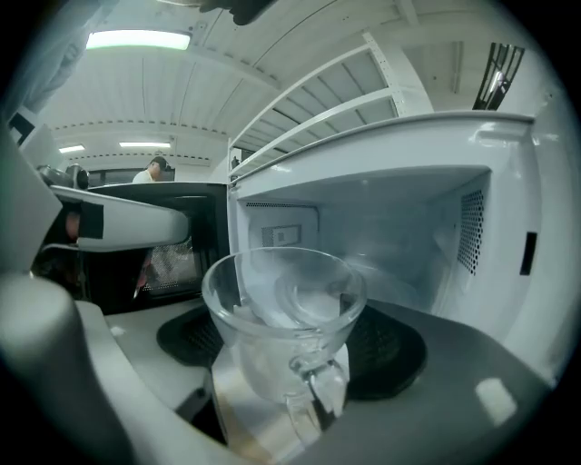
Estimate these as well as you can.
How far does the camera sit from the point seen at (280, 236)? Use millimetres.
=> 334 mm
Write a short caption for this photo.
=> Glass cup before an open microwave
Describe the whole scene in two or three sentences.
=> A clear glass vessel with a handle sits close to the camera, in front of a white microwave with its door open. Black gripper pads are visible beside the glass, and a white metal rack frame stands behind the microwave. In the background a person with dark hair is visible beneath a white ceiling with bright lights.
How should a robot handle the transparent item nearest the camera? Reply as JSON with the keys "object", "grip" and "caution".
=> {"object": "clear glass cup", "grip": "hold gently but securely by the handle or the sides", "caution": "keep it upright and avoid knocking it, as glass can break"}
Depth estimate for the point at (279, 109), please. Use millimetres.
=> 1021 mm
